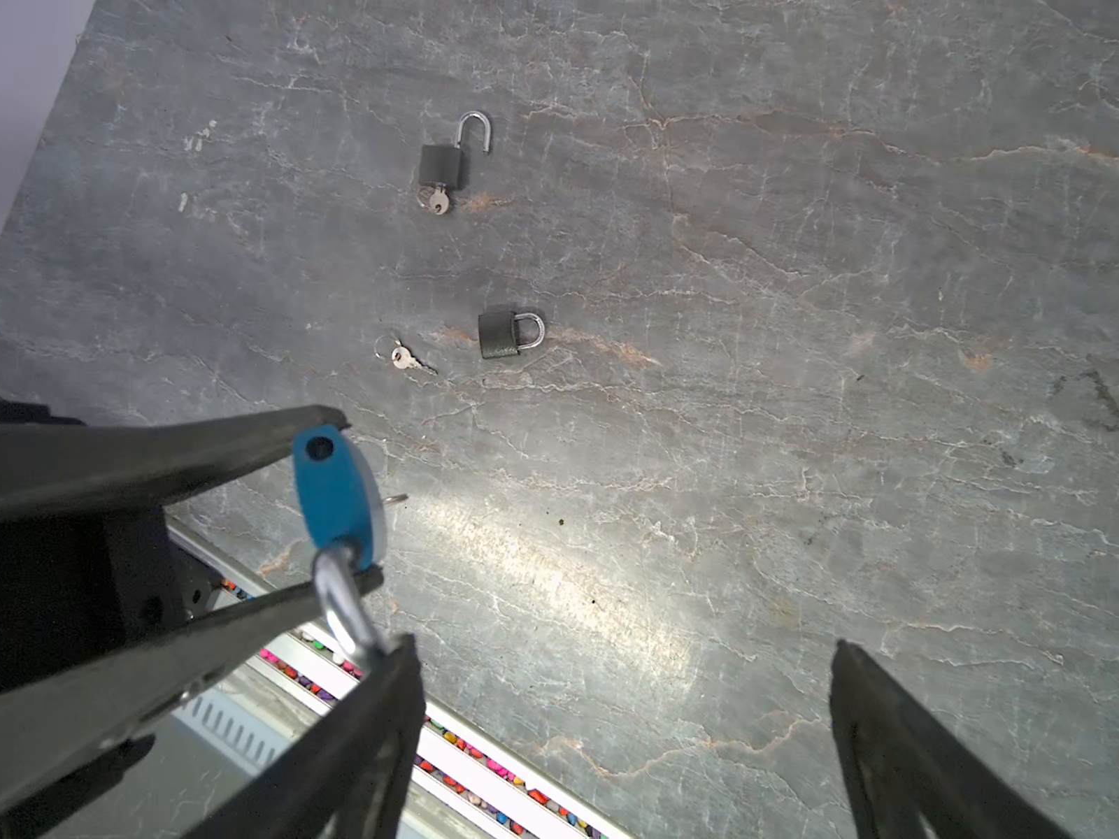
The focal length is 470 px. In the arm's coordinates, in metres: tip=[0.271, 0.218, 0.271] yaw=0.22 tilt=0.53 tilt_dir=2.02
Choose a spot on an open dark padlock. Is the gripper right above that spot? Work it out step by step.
Open dark padlock: at (443, 163)
Where the gripper would land: (664, 494)
Gap right in the image ≈ -0.171 m
Gap up in the image ≈ 0.239 m
Image right, in the arm's axes = (cos(yaw), sin(yaw)) = (cos(0.22), sin(0.22)) = (0.976, 0.218)
Image up, in the arm's axes = (-sin(yaw), cos(yaw)) = (-0.218, 0.976)
Move = gap right × image right + gap up × image up = -0.171 × (0.976, 0.218) + 0.239 × (-0.218, 0.976) = (-0.219, 0.196) m
New position = tip + move = (0.271, 0.218) + (-0.219, 0.196) = (0.052, 0.414) m
Distance to move = √((-0.219)² + 0.196²) = 0.294 m
Lined up (within 0.02 m)? 0.294 ≥ 0.02, so no
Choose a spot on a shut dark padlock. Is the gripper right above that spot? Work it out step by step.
Shut dark padlock: at (510, 334)
Where the gripper would land: (664, 494)
Gap right in the image ≈ -0.115 m
Gap up in the image ≈ 0.113 m
Image right, in the arm's axes = (cos(yaw), sin(yaw)) = (cos(0.22), sin(0.22)) = (0.976, 0.218)
Image up, in the arm's axes = (-sin(yaw), cos(yaw)) = (-0.218, 0.976)
Move = gap right × image right + gap up × image up = -0.115 × (0.976, 0.218) + 0.113 × (-0.218, 0.976) = (-0.137, 0.085) m
New position = tip + move = (0.271, 0.218) + (-0.137, 0.085) = (0.134, 0.303) m
Distance to move = √((-0.137)² + 0.085²) = 0.161 m
Lined up (within 0.02 m)? 0.161 ≥ 0.02, so no
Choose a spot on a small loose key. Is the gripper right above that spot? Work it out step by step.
Small loose key: at (408, 357)
Where the gripper would land: (664, 494)
Gap right in the image ≈ -0.205 m
Gap up in the image ≈ 0.099 m
Image right, in the arm's axes = (cos(yaw), sin(yaw)) = (cos(0.22), sin(0.22)) = (0.976, 0.218)
Image up, in the arm's axes = (-sin(yaw), cos(yaw)) = (-0.218, 0.976)
Move = gap right × image right + gap up × image up = -0.205 × (0.976, 0.218) + 0.099 × (-0.218, 0.976) = (-0.222, 0.052) m
New position = tip + move = (0.271, 0.218) + (-0.222, 0.052) = (0.049, 0.270) m
Distance to move = √((-0.222)² + 0.052²) = 0.228 m
Lined up (within 0.02 m)? 0.228 ≥ 0.02, so no
